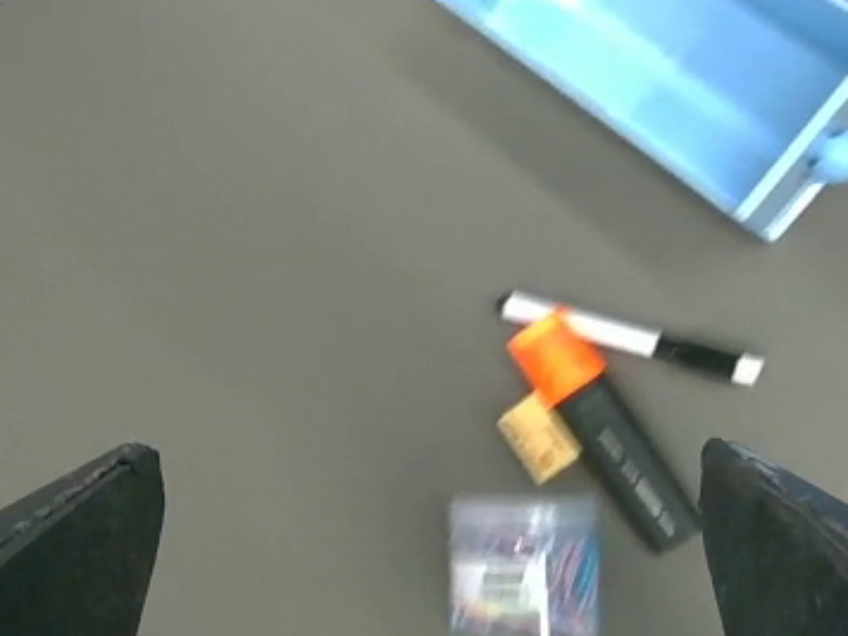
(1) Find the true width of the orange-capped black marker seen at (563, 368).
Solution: Just about 2.6 cm.
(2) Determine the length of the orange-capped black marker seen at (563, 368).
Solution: Approximately 10.5 cm.
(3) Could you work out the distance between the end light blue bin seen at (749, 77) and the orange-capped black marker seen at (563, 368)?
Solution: Best guess: 14.0 cm.
